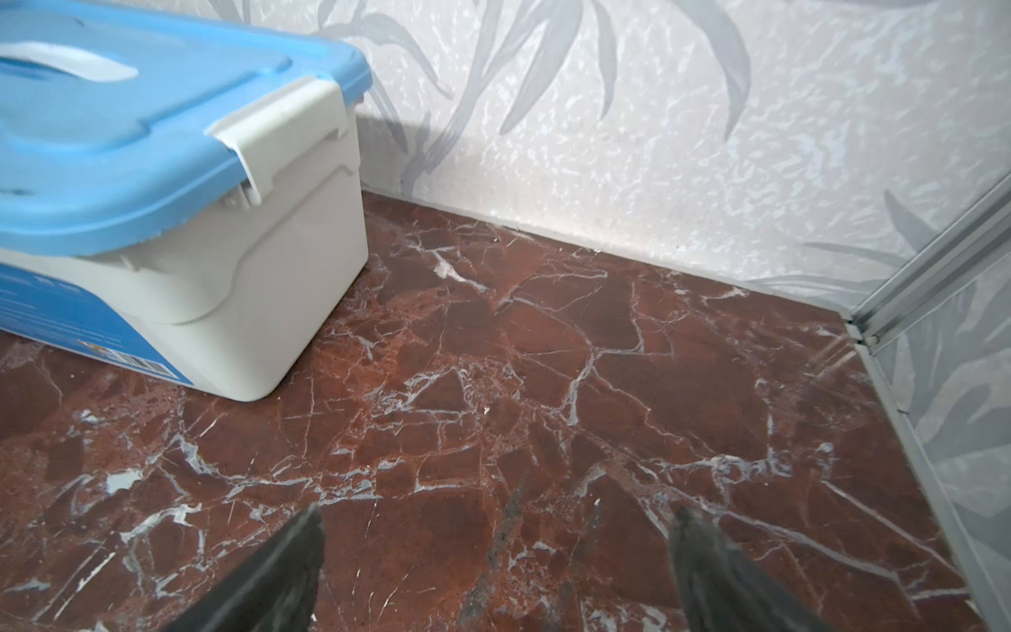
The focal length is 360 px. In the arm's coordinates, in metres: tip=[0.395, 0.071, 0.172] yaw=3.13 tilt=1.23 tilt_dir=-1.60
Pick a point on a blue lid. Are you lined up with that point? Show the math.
Blue lid: at (114, 167)
Where the gripper would land if lowered straight down: (470, 611)
Gap right in the picture ≈ -0.157 m
Gap up in the picture ≈ 0.117 m
Picture right, in the arm's axes = (cos(yaw), sin(yaw)) = (cos(3.13), sin(3.13)) = (-1.000, 0.012)
Picture up, in the arm's axes = (-sin(yaw), cos(yaw)) = (-0.012, -1.000)
Move = gap right × picture right + gap up × picture up = -0.157 × (-1.000, 0.012) + 0.117 × (-0.012, -1.000) = (0.156, -0.119) m
Target = tip + move = (0.395, 0.071) + (0.156, -0.119) = (0.551, -0.048) m
Length of the move = √(0.156² + (-0.119)²) = 0.196 m
Lined up (within 0.02 m)? 0.196 ≥ 0.02, so no
